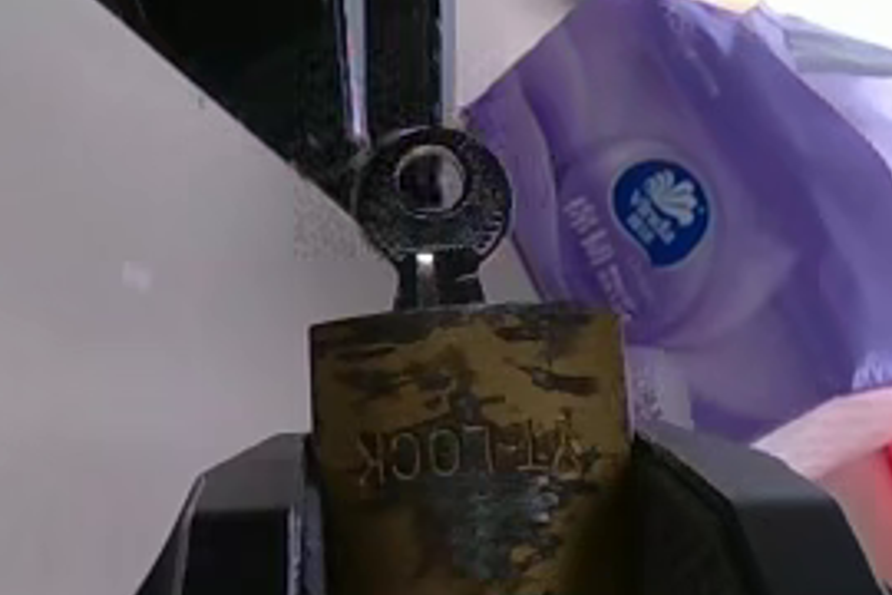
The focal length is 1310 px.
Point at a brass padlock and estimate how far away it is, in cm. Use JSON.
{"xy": [474, 428], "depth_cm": 9.5}
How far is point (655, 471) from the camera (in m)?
0.090
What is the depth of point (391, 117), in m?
0.115
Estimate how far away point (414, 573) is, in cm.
9.4
